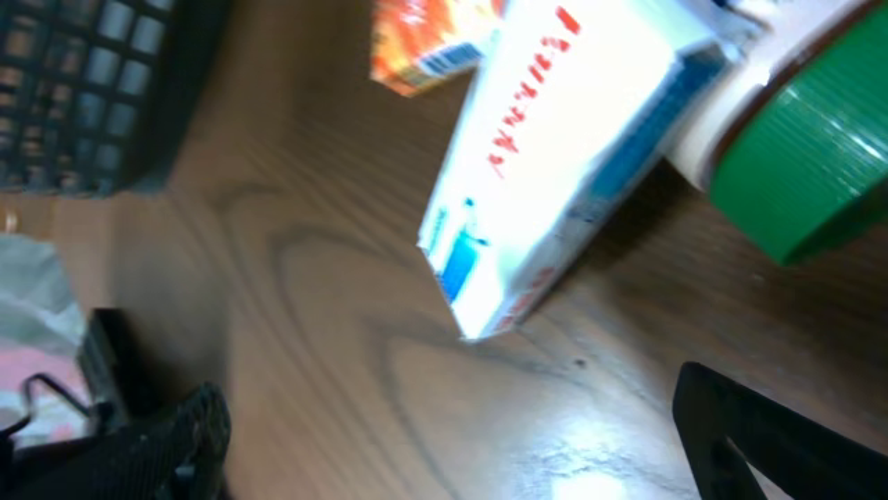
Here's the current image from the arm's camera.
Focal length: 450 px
which way to nudge the arm for the green cap @ 799,175, left or right Right
Along the approach direction, how far must the gripper still advance to reach the green cap @ 799,175? Around 1.1 centimetres
